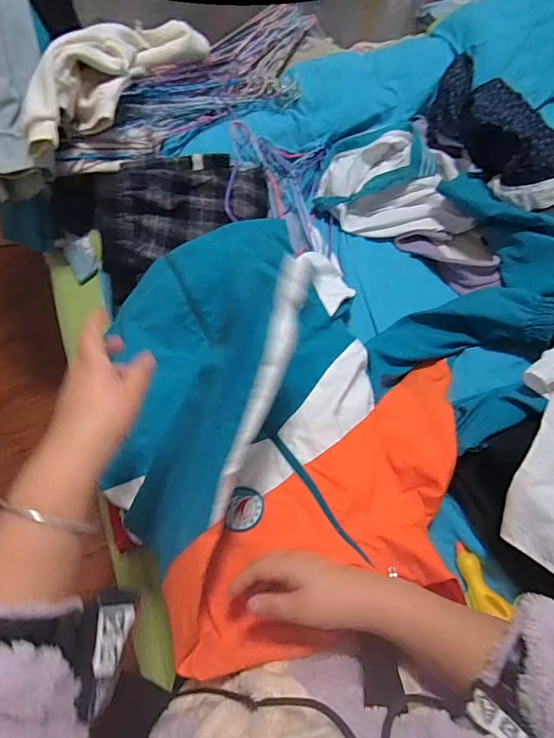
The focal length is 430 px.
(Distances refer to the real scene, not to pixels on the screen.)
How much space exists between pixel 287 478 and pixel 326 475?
4.9 centimetres

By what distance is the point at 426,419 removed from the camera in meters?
0.622

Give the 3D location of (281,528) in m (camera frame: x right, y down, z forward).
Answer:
(0.005, 0.185, 0.494)

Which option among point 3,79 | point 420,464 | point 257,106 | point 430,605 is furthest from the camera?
point 257,106

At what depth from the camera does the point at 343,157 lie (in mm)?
846

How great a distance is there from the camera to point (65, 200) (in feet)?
2.788

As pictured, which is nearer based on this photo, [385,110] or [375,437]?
[375,437]

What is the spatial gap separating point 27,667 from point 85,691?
47mm

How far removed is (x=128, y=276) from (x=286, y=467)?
0.398 metres

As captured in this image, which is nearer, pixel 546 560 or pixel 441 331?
pixel 546 560

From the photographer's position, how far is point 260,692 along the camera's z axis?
32.1 centimetres

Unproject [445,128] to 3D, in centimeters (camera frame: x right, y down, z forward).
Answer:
(32.9, -46.9, 83.0)

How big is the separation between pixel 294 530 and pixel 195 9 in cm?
175.5

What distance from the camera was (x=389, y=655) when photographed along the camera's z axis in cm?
38.2

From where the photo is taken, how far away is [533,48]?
960mm

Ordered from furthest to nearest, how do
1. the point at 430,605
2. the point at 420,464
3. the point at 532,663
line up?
the point at 420,464, the point at 430,605, the point at 532,663

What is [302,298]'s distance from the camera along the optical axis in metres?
0.448

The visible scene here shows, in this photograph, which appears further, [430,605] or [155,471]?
[155,471]

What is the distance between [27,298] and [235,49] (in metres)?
1.091

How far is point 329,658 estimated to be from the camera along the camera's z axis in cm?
39.6

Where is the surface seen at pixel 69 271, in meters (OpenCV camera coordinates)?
(-0.430, -0.202, 0.883)

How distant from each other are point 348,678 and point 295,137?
3.122 ft

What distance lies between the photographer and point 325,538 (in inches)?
19.30
